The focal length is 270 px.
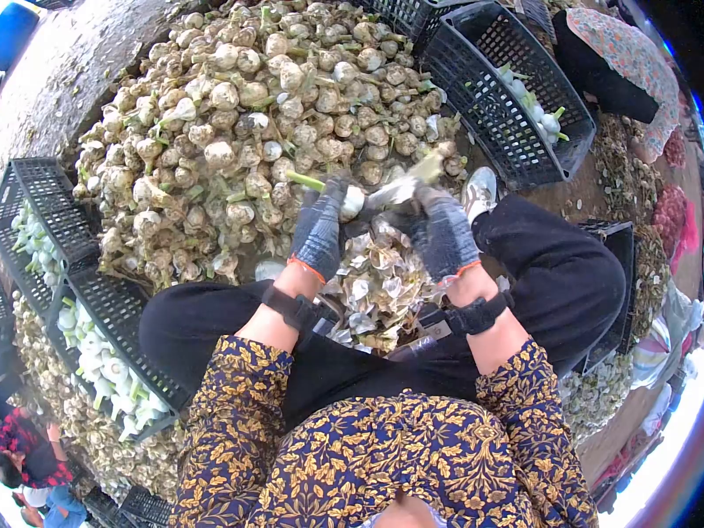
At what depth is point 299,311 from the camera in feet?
0.96

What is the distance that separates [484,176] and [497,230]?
198 millimetres

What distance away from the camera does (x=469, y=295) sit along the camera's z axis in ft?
0.90

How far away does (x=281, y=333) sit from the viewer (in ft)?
0.91

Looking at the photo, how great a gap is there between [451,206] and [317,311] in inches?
7.96

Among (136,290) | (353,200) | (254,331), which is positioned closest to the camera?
(254,331)

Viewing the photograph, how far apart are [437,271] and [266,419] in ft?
0.86

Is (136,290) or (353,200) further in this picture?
(136,290)

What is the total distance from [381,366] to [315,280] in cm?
17.5

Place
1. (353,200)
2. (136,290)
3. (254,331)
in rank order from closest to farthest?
(254,331), (353,200), (136,290)

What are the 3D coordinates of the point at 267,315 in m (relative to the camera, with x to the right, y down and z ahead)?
(-0.091, 0.056, 0.280)

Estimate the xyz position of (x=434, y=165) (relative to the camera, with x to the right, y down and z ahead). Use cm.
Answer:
(10.2, -11.7, 30.1)

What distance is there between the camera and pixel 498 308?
0.27m

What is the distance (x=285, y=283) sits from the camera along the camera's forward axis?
0.949 feet

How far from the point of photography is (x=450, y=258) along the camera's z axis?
273 mm

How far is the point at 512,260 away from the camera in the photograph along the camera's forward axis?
0.41 metres

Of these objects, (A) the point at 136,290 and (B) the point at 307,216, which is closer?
(B) the point at 307,216

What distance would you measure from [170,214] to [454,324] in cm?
54.9

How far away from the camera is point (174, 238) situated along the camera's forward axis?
52.1 centimetres

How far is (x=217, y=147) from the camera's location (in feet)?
1.35

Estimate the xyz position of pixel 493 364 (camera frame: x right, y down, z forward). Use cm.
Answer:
(16.7, 11.4, 26.7)

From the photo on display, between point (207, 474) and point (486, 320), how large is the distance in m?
0.32
